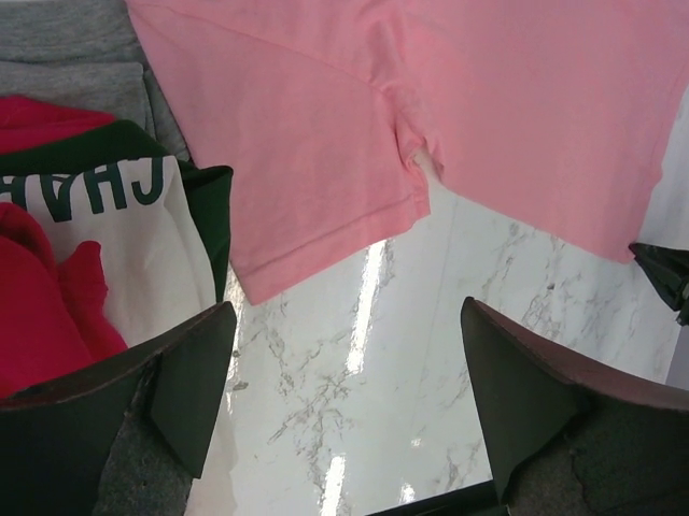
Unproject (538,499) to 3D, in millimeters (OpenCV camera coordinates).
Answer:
(40, 51, 89)

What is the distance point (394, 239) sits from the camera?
0.337m

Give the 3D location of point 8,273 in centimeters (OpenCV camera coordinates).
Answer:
(-10.8, 0.4, 13.1)

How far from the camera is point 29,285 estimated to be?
0.448 feet

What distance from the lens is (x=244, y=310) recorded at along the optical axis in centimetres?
28.6

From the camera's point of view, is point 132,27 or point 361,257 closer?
point 132,27

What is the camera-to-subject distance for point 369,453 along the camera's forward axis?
37.1 cm

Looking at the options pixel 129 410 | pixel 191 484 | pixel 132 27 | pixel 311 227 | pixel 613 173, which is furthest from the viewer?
pixel 613 173

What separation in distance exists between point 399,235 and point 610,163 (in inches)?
11.52

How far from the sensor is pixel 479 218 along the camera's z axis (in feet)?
1.244

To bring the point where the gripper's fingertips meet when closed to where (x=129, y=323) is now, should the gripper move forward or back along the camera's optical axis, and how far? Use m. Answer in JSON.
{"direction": "forward", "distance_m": 0.032}

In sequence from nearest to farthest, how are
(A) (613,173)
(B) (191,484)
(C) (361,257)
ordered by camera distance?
(B) (191,484) → (C) (361,257) → (A) (613,173)

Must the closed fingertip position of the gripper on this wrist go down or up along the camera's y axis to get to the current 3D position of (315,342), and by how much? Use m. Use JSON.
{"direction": "down", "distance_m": 0.044}

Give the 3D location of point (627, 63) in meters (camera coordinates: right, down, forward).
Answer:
(0.293, -0.208, 0.443)

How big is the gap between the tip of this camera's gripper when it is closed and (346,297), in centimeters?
17.6

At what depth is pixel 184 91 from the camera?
22.7 centimetres

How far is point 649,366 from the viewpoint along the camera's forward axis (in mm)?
617

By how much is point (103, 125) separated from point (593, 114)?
1.465 ft

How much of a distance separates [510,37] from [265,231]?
268 millimetres

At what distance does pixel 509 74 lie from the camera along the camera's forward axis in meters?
0.363

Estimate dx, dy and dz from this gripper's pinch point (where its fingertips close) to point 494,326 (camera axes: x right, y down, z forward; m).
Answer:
(0.042, 0.000, -0.033)

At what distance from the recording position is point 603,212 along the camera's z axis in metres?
0.476

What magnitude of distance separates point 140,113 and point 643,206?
55.8 cm

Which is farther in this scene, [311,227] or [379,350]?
[379,350]

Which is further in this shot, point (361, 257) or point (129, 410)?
point (361, 257)

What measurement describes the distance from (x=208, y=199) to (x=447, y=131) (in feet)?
0.713

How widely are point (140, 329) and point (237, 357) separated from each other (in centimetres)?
11.4
